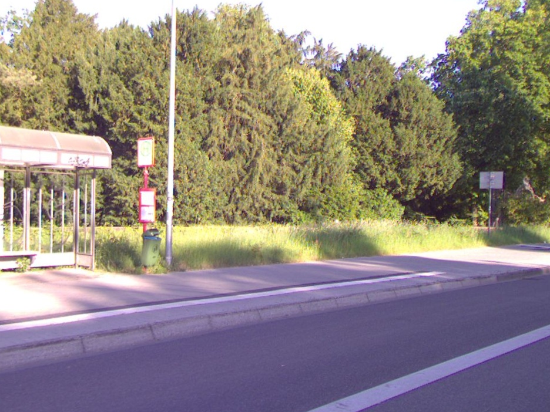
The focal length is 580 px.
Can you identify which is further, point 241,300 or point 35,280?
point 35,280

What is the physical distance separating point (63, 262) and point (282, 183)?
31.7 m

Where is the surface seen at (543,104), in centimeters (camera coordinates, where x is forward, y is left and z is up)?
(7469, -3048, 1138)

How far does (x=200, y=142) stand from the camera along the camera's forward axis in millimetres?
41393

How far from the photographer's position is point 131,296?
29.4 feet

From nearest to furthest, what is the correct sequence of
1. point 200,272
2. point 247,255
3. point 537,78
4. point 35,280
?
1. point 35,280
2. point 200,272
3. point 247,255
4. point 537,78

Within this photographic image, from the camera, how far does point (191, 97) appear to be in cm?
3913

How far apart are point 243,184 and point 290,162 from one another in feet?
15.6

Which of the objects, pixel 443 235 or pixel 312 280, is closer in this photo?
pixel 312 280

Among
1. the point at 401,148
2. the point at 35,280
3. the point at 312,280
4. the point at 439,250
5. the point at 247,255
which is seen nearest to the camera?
the point at 35,280

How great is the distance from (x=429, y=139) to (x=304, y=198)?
519 inches

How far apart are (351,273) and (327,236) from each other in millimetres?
6132

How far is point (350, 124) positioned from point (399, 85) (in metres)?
8.24

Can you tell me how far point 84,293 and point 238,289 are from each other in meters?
2.66

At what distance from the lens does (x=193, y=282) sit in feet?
36.2

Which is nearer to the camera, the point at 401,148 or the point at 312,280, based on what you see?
the point at 312,280

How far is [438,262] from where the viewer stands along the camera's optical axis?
694 inches

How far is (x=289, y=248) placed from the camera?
17.4m

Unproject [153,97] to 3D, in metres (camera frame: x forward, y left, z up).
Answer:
(37.33, 7.93, 6.85)

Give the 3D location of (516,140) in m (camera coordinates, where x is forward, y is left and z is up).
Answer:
(65.16, -24.06, 6.44)

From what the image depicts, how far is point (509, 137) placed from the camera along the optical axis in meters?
61.6

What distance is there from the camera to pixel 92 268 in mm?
12755

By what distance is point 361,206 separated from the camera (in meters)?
47.1
